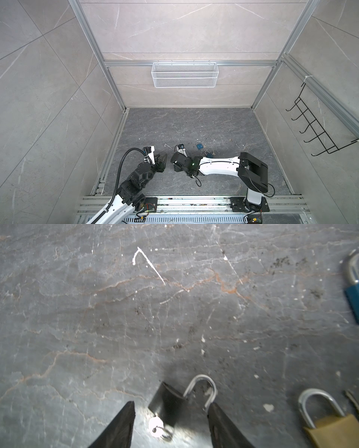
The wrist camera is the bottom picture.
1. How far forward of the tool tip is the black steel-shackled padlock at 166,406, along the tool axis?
Estimated 0.7 inches.
